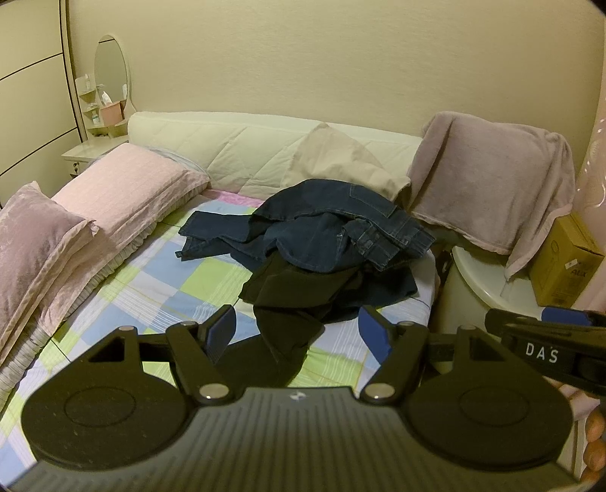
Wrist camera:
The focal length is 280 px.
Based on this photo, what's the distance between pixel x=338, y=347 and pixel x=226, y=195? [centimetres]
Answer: 69.6 cm
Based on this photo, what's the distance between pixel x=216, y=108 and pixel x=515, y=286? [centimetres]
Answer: 124.5 cm
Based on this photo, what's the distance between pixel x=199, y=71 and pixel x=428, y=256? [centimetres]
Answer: 108.4 cm
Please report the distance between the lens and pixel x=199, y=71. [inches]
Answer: Roughly 36.2 in from the viewpoint.
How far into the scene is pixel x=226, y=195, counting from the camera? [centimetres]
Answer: Maybe 101.9 cm.
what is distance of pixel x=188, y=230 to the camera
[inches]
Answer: It's about 35.2 in away.
